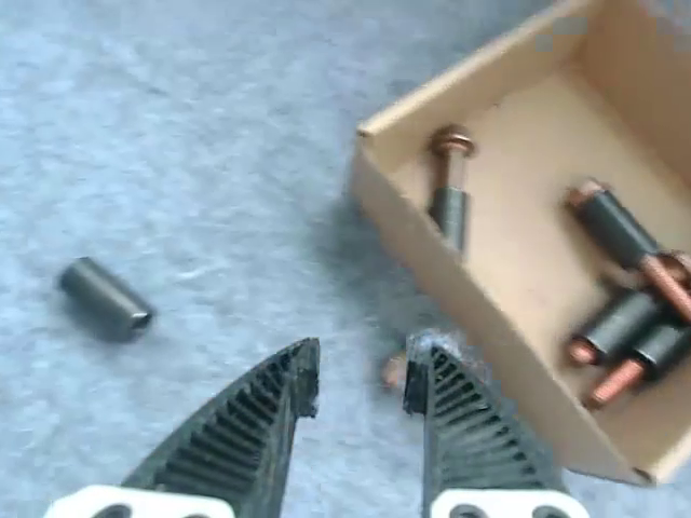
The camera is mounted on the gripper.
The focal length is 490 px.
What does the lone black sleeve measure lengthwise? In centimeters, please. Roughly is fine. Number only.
4
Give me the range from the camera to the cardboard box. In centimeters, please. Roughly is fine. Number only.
18
